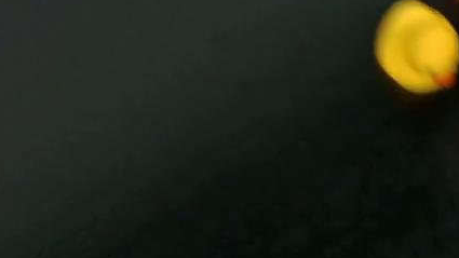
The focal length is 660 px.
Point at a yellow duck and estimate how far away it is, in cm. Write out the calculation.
Position in the image: (418, 49)
Edge pixels: (391, 76), (446, 21)
Apparent size = sqrt((446 - 391)^2 + (76 - 21)^2) = 78 px
Actual size ≈ 5.1 cm
Distance from the camera = focal length * actual size / apparent size = 660 * 5.1 / 78 = 43.2 cm
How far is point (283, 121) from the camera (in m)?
0.43
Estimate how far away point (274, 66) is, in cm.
43.9
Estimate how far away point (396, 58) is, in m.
0.43
